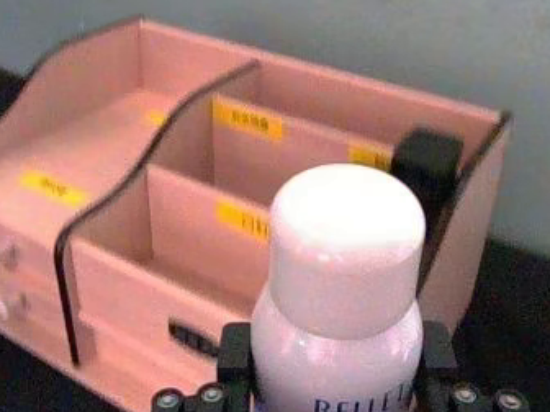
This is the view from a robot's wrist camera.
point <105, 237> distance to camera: 34.6 cm
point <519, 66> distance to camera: 42.4 cm
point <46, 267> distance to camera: 34.8 cm
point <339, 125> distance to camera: 40.6 cm
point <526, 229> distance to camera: 48.1 cm
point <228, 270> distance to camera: 35.5 cm
